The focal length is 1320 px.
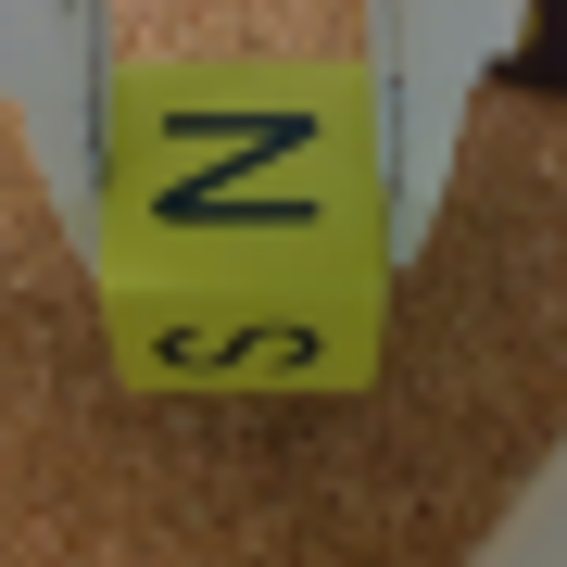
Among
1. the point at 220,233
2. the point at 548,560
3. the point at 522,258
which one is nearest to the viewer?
the point at 220,233

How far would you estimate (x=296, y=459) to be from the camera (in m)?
0.20

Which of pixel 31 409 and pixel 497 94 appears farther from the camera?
pixel 497 94

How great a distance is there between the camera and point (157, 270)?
19.3 cm

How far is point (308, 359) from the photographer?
0.22m

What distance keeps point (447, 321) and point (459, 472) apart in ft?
0.08

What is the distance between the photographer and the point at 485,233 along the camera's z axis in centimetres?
22.2

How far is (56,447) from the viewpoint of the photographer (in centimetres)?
20.6

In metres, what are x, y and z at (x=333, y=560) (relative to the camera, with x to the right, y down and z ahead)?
(0.007, 0.040, 0.196)

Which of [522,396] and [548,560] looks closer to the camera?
[522,396]

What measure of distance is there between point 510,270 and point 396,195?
0.109 ft

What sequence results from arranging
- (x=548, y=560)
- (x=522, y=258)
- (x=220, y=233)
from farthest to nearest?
(x=548, y=560), (x=522, y=258), (x=220, y=233)

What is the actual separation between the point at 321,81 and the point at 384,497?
0.06m

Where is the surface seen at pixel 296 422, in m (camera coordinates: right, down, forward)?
(0.002, 0.021, 0.207)

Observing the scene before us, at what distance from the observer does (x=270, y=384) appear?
205mm

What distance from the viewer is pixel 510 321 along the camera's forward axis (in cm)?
21.4

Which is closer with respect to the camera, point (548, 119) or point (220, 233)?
point (220, 233)

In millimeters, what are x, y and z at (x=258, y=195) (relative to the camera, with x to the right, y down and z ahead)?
(-4, -13, 195)

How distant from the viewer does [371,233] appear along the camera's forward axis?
194 millimetres

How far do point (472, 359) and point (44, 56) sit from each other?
8.4cm

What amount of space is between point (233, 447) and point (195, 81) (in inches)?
2.22

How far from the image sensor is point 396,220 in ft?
0.65

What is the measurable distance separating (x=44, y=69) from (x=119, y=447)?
0.06 metres
